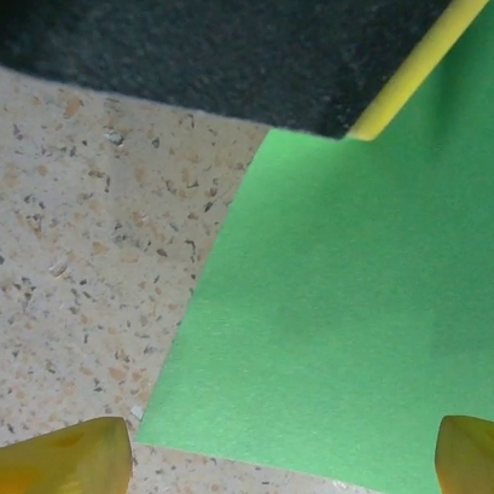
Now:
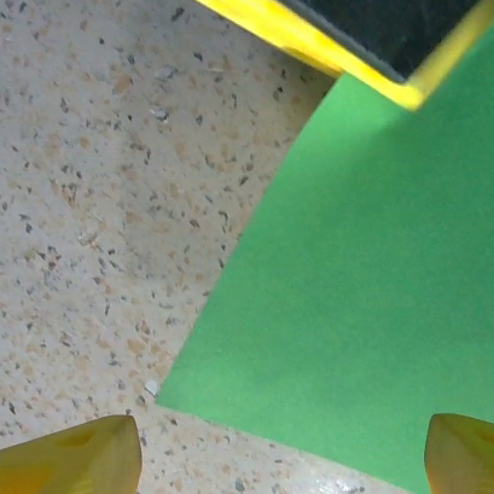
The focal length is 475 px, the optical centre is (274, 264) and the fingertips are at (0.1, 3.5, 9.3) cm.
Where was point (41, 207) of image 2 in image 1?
[10, 238]
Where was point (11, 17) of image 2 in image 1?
out of view
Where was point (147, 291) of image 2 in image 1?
[123, 321]
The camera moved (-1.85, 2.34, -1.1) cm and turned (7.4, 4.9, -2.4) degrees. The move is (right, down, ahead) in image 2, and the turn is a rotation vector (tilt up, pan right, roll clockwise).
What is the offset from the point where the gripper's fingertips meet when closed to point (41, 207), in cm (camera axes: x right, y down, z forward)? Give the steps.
Match in image 1: (10, 238)
Lens distortion: small
Corrected for the turn = (10, 238) rotated by (-7.4, -4.9, 2.4) degrees = (-46, 287)
Parallax in x = -46 - 41 = -87 px
Pixels from centre = -46 - 274 = -320 px
Depth = (focal length * move right - pixels from centre * move ahead) / parallax = (475 * (-1.85) - (-320) * (-1.1)) / (-87) = (-878.75 - 352) / (-87) = -1230.75 / (-87) = 14.1 cm
Right of the camera = (x - centre x) * depth / focal length = (41 - 274) * 14.1 / 475 = -6.9 cm
Down from the camera = (y - centre y) * depth / focal length = (207 - 264) * 14.1 / 475 = -1.7 cm
From the fingertips = (right, down, depth) - fingertips = (-6.9, -1.7, 14.1) - (0.1, 3.5, 9.3) = (-7.0, -5.2, 4.8) cm
Is that point where the fingertips would close? no
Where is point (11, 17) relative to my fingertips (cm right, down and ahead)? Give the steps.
Match in image 1: out of view, so can't triangulate
Depth by eye ≈ 13.5 cm
Right of the camera = (x - centre x) * depth / focal length = (11 - 274) * 13.5 / 475 = -7.5 cm
Down from the camera = (y - centre y) * depth / focal length = (17 - 264) * 13.5 / 475 = -7.0 cm
From the fingertips = (right, down, depth) - fingertips = (-7.5, -7.0, 13.5) - (0.1, 3.5, 9.3) = (-7.6, -10.5, 4.2) cm
Is that point where the fingertips would close? no
